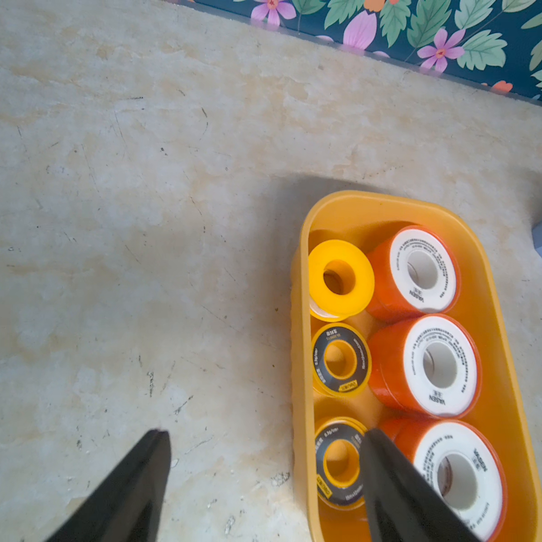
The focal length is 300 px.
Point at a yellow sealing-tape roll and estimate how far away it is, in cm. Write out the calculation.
Pixel: (339, 268)
Edges: (339, 240), (343, 318)
Size in pixels = sqrt((343 - 339)^2 + (318 - 240)^2) = 78 px
Real size ≈ 5.9 cm
Depth = focal length * real size / size in pixels = 300 * 5.9 / 78 = 22.7 cm
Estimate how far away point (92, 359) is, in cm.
22.3
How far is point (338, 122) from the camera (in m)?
0.353
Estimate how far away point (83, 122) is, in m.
0.279
